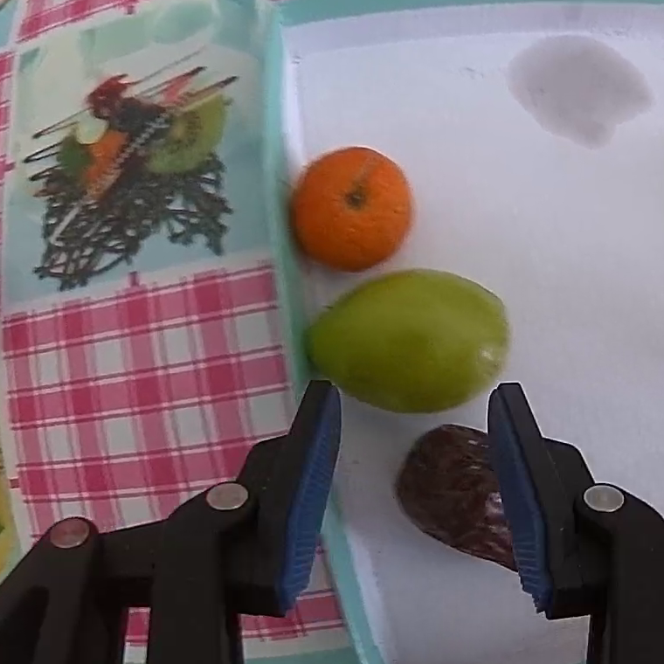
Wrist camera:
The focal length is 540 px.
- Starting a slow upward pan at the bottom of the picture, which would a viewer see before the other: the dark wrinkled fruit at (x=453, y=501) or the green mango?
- The dark wrinkled fruit.
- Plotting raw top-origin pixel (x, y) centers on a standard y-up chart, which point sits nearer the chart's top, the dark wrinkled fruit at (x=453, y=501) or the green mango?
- The dark wrinkled fruit.
